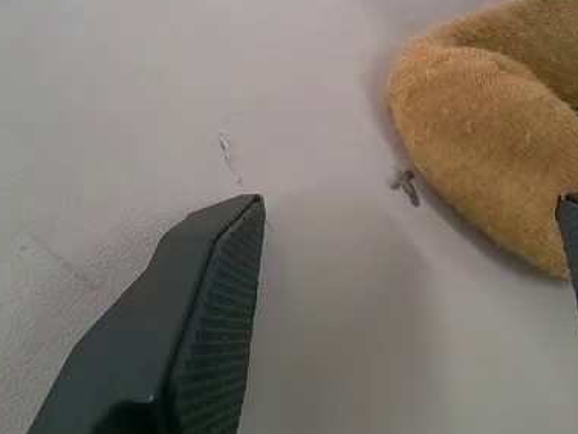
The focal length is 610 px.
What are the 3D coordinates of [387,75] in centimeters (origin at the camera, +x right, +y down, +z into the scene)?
(2.3, -3.3, 13.6)

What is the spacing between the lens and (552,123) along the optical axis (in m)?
0.125

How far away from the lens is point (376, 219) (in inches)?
4.63

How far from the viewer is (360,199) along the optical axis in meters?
0.119

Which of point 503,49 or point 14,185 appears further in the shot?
point 503,49

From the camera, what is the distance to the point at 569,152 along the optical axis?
0.413 feet

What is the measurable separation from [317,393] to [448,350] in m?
0.028

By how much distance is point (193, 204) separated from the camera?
105 mm

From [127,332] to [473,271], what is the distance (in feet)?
0.249

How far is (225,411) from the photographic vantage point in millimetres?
80

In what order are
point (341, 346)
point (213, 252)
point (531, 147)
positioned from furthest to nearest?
1. point (531, 147)
2. point (341, 346)
3. point (213, 252)

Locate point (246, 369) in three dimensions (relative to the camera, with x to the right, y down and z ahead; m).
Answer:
(-0.006, 0.022, 0.093)

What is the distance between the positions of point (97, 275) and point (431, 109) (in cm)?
7.4

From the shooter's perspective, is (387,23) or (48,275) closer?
(48,275)

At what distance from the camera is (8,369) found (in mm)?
85

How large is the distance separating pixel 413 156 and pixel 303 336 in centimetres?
4.8

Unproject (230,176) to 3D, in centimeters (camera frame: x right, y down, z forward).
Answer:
(-1.0, -0.7, 11.0)

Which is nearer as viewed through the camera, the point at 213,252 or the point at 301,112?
the point at 213,252

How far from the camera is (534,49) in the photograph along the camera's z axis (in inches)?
6.01

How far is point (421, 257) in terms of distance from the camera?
118 mm

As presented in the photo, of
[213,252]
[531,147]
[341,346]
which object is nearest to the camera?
[213,252]

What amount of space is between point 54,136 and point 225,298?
43 millimetres

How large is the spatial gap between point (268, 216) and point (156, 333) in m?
0.045
